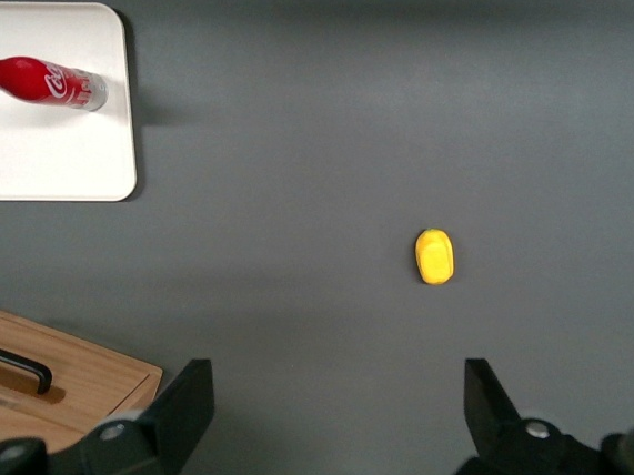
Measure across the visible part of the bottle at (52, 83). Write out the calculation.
Physical size ~ 4.7 cm
Edges: (47, 103), (57, 64)
Apparent size = sqrt((57 - 47)**2 + (103 - 64)**2) = 40 px
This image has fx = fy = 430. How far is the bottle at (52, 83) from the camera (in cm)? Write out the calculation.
Distance from the camera = focal length * physical size / apparent size = 430 * 4.7 / 40 = 50.5 cm
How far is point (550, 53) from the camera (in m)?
0.578
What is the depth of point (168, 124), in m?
0.592
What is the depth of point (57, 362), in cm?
58.3
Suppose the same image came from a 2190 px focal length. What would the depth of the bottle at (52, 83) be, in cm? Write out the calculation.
Distance from the camera = focal length * physical size / apparent size = 2190 * 4.7 / 40 = 257.3 cm
